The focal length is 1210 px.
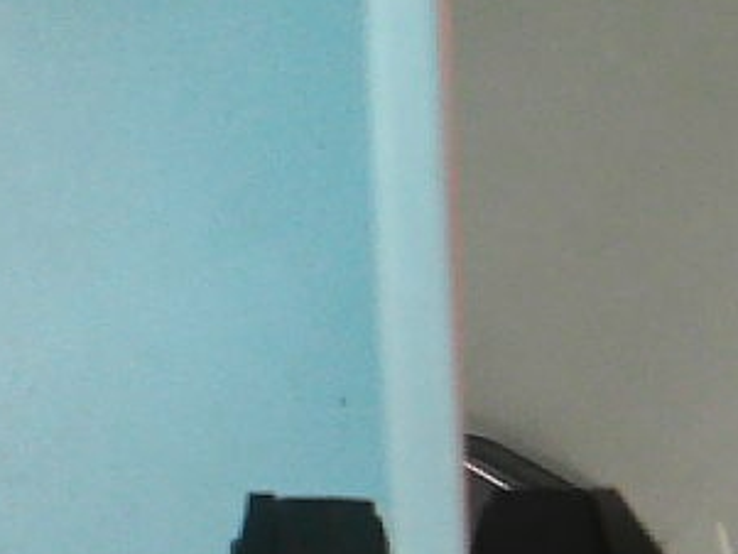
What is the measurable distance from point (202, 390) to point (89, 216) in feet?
0.118

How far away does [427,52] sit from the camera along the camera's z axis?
110 millimetres

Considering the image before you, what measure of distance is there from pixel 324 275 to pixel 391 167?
10.5cm

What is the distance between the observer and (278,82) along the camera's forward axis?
8.33 inches

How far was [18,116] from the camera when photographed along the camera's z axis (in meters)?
0.211

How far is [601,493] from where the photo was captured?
111 millimetres

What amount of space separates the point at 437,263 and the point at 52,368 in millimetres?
121

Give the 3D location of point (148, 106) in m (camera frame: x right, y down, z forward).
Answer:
(-0.038, -0.030, 0.212)

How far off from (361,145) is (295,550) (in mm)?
114

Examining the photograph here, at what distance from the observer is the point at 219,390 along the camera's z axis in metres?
0.214

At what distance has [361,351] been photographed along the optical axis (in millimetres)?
212

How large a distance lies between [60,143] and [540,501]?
0.425 ft

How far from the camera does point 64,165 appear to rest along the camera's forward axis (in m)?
0.212

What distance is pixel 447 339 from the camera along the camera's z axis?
10.7cm

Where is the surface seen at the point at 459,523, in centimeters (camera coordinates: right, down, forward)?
(0.8, 2.1, 10.2)

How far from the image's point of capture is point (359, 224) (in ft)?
0.691

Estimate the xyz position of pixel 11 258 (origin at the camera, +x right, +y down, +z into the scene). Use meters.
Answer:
(-0.062, -0.003, 0.213)
